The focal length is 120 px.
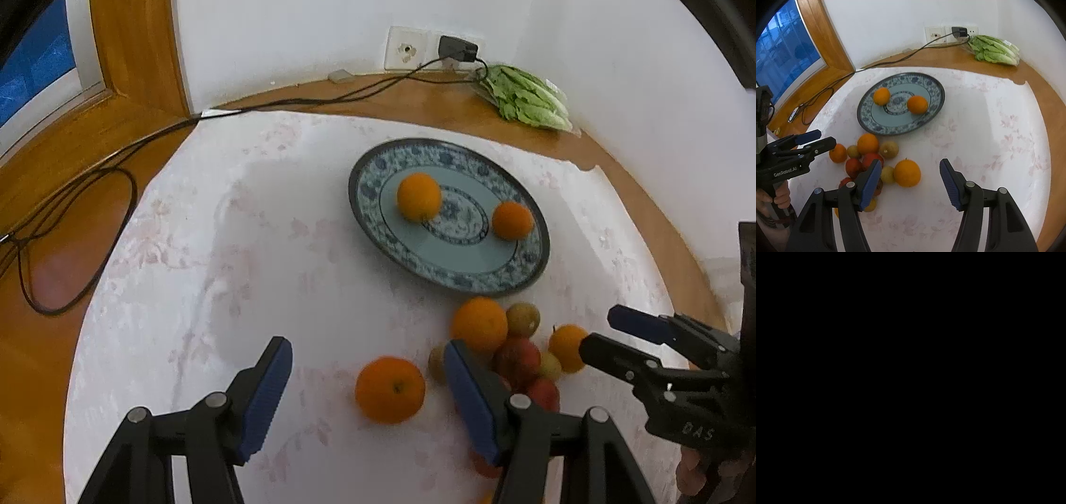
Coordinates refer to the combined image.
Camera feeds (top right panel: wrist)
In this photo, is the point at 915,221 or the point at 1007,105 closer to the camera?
the point at 915,221

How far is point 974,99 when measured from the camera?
20.5 cm

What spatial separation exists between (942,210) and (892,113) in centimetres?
18.1

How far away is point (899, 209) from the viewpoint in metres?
0.133

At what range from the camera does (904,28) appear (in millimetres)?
341

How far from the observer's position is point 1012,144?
0.138 meters

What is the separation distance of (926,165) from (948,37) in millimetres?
521

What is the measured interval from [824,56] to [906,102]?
43.1 cm

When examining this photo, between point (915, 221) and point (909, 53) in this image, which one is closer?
point (915, 221)

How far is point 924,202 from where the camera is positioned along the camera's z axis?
0.133m

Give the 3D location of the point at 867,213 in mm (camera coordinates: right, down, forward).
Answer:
(-63, 121, 133)

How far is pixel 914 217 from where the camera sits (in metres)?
0.124

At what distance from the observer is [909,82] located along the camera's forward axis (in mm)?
262

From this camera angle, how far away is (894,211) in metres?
0.132

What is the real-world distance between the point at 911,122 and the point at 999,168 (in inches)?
6.20

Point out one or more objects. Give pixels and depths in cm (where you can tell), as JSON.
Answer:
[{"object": "black cable", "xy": [892, 62]}, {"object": "round wooden tabletop", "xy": [1042, 93]}, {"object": "blue-and-white patterned ceramic plate", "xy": [936, 100], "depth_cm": 20.7}]

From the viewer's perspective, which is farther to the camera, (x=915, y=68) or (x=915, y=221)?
(x=915, y=68)

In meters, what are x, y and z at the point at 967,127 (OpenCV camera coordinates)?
(0.090, -0.004, 0.177)
